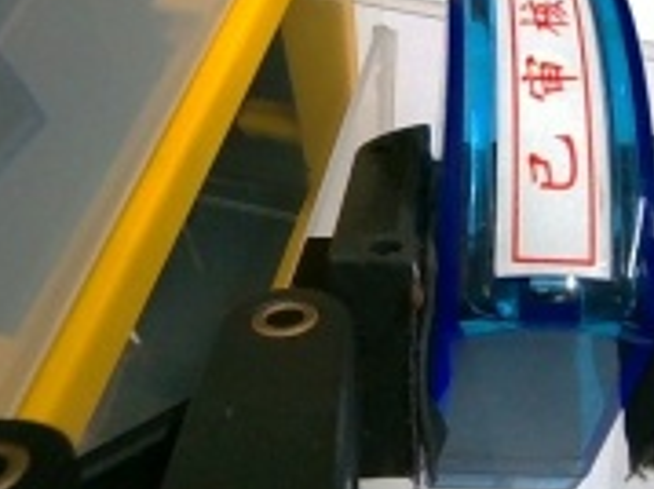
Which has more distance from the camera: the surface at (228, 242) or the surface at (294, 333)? It's the surface at (228, 242).
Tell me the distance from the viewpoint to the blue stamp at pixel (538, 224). Around 0.073 m.
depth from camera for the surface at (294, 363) Its depth is about 0.068 m.
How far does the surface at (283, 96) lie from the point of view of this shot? 0.204 m.
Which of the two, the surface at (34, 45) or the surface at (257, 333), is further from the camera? The surface at (34, 45), by depth.
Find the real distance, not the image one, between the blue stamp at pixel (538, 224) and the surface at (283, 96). Somewhere around 0.139 m.
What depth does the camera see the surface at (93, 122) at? It's about 0.108 m away.
